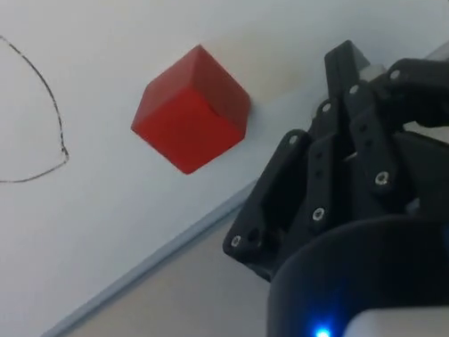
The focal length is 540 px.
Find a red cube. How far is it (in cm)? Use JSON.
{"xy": [190, 109], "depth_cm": 30.9}
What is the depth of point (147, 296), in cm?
50.3
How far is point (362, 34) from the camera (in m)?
0.34
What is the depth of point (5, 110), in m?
0.37
